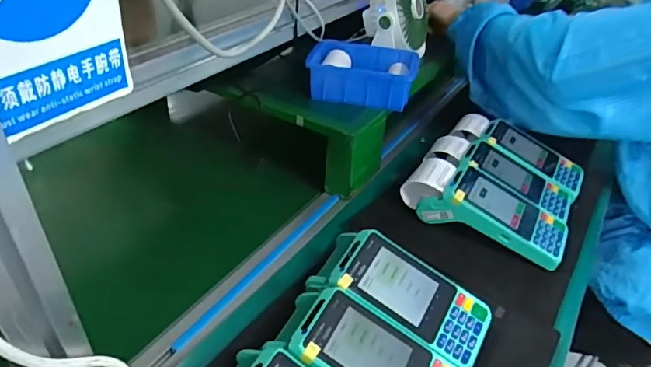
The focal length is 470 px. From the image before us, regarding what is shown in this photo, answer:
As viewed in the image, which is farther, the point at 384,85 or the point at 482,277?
the point at 384,85

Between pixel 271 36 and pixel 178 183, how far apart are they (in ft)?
1.427

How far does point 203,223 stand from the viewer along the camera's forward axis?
95.6 cm

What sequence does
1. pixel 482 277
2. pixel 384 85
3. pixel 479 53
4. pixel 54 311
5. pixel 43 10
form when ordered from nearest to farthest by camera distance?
pixel 43 10, pixel 54 311, pixel 482 277, pixel 384 85, pixel 479 53

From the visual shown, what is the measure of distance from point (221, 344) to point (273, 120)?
12.31 inches

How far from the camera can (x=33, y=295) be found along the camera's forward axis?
277mm

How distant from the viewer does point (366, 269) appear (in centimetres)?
45.8

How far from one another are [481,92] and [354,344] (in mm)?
498

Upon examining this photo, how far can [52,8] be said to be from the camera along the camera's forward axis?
0.846ft

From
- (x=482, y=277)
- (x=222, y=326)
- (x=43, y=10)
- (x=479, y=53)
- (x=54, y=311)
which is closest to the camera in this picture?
(x=43, y=10)

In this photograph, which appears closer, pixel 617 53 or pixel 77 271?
pixel 617 53

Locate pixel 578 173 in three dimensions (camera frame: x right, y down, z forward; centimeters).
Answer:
(36.6, -1.4, 68.7)

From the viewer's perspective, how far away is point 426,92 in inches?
37.96

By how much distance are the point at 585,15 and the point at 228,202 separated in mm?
692

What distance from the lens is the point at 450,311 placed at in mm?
455

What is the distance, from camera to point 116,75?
314mm

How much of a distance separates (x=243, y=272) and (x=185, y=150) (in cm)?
45.3

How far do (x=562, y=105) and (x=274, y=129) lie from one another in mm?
396

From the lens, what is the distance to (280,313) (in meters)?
0.485

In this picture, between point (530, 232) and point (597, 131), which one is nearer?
point (530, 232)

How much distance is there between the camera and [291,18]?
613 millimetres

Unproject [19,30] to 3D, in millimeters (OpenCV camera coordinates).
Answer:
(-161, -80, 249)

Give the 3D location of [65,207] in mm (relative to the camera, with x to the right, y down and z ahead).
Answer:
(-447, 41, 817)
